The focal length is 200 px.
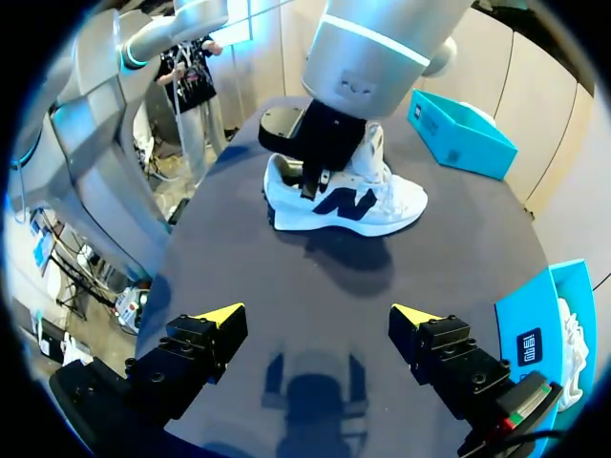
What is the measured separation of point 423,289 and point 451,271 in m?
0.072

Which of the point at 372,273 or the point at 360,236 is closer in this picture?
the point at 372,273

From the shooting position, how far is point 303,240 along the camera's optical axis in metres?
0.335

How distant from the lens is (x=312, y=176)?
234 millimetres

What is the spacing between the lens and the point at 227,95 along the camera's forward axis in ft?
5.647

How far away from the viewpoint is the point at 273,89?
1695 mm

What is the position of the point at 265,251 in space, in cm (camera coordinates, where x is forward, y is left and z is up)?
(32.3, 8.7, -2.8)

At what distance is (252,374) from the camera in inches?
8.29

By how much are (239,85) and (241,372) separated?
2.449 m

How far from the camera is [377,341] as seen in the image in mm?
238

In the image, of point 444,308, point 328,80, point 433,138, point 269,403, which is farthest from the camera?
point 433,138

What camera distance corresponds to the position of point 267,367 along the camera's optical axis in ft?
0.714

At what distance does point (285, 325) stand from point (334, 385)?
10.6 cm

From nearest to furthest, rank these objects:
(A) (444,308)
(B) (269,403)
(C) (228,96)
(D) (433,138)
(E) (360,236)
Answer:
(B) (269,403)
(A) (444,308)
(E) (360,236)
(D) (433,138)
(C) (228,96)

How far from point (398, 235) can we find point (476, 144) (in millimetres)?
404

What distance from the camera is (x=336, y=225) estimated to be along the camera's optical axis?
352 millimetres

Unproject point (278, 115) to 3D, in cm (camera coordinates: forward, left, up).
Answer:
(20.1, 4.7, 13.8)

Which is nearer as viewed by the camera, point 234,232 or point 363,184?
point 363,184

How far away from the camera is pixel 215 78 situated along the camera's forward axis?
1520mm

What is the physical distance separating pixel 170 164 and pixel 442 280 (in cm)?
284.7

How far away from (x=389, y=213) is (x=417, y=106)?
570mm

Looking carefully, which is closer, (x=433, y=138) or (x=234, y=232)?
(x=234, y=232)

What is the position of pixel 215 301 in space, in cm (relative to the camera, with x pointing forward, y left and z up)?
(27.0, 16.0, -10.4)
